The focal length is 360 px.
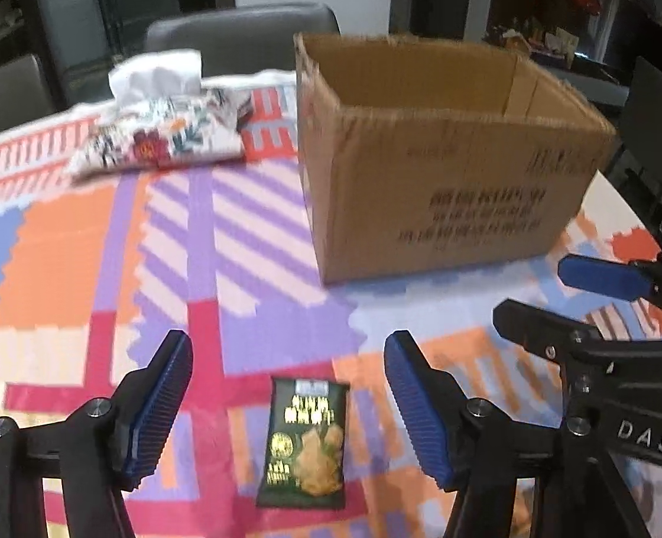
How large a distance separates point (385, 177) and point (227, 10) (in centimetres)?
57.6

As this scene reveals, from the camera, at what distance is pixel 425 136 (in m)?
0.186

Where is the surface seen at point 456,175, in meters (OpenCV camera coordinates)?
(0.079, -0.057, 0.212)

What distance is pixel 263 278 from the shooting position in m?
0.291

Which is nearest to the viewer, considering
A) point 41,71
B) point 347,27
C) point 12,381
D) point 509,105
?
point 12,381

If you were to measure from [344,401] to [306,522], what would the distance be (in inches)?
3.31

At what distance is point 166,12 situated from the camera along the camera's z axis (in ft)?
3.358

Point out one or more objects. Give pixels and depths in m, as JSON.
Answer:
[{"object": "floral tissue pouch", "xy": [163, 132], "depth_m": 0.339}, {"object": "open cardboard box", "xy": [447, 173], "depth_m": 0.210}, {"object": "dark green snack packet", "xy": [303, 443], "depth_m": 0.203}]

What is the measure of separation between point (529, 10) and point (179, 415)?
9.649ft

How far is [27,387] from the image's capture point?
0.204 m

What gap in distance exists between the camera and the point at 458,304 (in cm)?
28.6

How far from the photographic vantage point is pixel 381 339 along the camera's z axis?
0.866 ft

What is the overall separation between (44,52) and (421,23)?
123.43 inches

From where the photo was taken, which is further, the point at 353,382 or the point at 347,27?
the point at 347,27

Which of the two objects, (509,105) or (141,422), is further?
(509,105)

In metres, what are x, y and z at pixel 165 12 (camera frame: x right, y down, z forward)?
(-0.606, -0.976, 1.020)

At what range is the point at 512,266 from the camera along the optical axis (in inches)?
12.33

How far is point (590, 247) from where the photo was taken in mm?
336
